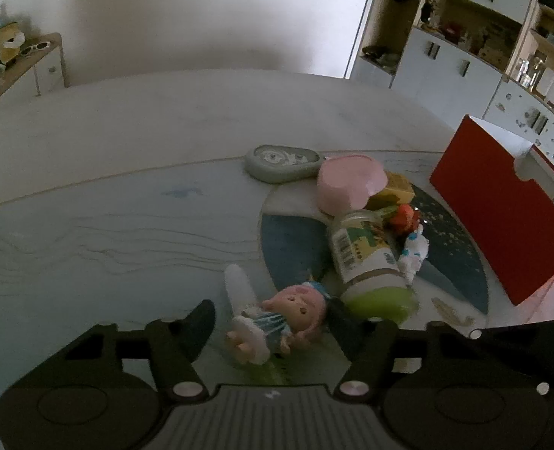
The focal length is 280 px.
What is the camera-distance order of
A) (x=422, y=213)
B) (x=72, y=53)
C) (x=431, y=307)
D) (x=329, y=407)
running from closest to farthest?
(x=329, y=407) < (x=431, y=307) < (x=422, y=213) < (x=72, y=53)

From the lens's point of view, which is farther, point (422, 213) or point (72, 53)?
point (72, 53)

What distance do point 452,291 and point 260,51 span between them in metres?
1.117

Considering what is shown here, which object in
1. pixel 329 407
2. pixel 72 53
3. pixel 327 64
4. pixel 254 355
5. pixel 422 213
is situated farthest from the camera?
pixel 327 64

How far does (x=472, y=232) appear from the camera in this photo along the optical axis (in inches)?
10.58

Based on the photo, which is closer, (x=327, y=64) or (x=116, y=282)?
(x=116, y=282)

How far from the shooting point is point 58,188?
204 mm

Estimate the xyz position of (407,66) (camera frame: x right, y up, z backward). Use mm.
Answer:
(881, 1091, -1552)

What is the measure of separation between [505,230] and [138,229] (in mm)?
346

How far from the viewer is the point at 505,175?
0.722 feet

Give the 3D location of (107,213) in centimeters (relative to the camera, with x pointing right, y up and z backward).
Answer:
(-13.5, 1.1, -19.7)

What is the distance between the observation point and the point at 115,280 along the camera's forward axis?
0.160 m

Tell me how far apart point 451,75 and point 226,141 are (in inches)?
72.93

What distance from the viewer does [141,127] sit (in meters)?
0.292

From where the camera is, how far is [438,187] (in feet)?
1.042

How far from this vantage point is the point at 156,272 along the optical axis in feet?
0.565

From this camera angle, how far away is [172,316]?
15.3 cm

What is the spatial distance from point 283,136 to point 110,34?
91.9cm

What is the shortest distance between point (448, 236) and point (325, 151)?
169mm

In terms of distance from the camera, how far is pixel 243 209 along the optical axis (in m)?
0.228

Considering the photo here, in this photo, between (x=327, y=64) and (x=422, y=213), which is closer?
(x=422, y=213)

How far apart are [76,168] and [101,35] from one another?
89.6 cm

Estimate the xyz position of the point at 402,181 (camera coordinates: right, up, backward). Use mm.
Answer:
(122, 43, -254)
